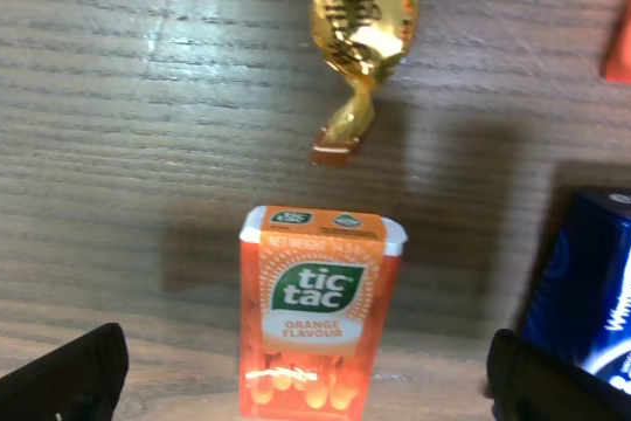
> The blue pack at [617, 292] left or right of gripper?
right
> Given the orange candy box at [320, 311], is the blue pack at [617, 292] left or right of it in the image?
right
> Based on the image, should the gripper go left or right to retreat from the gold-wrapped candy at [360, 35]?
left
